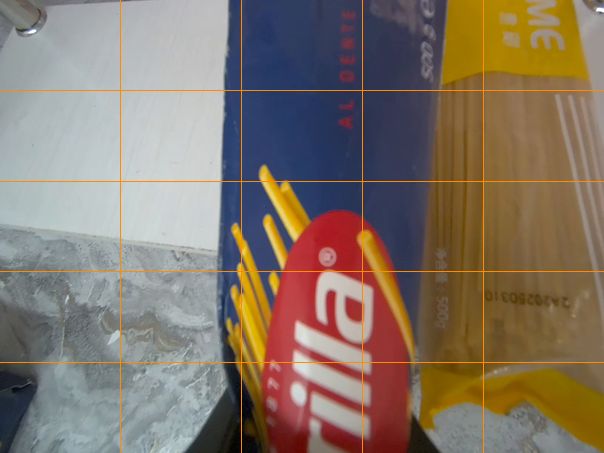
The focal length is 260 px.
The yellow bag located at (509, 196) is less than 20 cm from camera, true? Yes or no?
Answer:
Yes
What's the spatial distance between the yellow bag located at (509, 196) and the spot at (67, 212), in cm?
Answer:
26.3 cm
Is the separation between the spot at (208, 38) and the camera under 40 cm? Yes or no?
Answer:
Yes
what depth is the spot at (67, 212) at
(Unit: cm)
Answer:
17.8 cm
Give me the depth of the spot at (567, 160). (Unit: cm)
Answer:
11.0 cm
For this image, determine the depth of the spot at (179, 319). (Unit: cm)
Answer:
21.3 cm
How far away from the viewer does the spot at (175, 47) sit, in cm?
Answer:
20.2 cm
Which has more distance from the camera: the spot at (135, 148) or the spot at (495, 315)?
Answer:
The spot at (135, 148)
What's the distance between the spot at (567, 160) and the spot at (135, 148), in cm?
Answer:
24.7 cm
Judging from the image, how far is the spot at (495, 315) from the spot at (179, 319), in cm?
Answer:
21.4 cm
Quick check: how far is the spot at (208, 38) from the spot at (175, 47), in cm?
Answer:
2.9 cm
